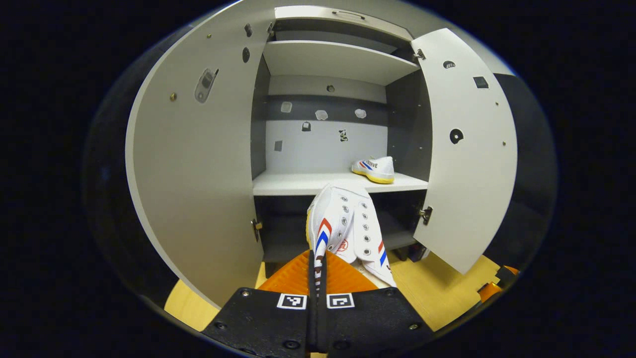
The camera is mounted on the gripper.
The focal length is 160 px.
<question>I'm trying to tell which is farther from the camera, the spot at (324, 154) or the spot at (300, 285). Format: JSON</question>
<answer>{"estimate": "spot at (324, 154)"}</answer>
<question>Between the spot at (369, 104) and the spot at (296, 272), how far is it, in cm? Format: JSON</question>
<answer>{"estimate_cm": 75.8}</answer>
<question>What distance separates the spot at (300, 285) from the spot at (324, 154), in cm? Format: JSON</question>
<answer>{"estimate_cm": 62.1}</answer>
<question>How far are the spot at (306, 293) and the spot at (295, 283) from each other, in cm? Format: JSON</question>
<answer>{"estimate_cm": 1.4}</answer>
<question>Which is closest to the camera between the spot at (369, 104) and the spot at (296, 272)? Format: JSON</question>
<answer>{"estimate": "spot at (296, 272)"}</answer>
<question>Range to the spot at (295, 283), in cm? Format: JSON</question>
<answer>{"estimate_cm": 8.7}</answer>
<question>Depth of the spot at (306, 293) from the viewer, in cm? Format: JSON</question>
<answer>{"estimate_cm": 7.5}</answer>
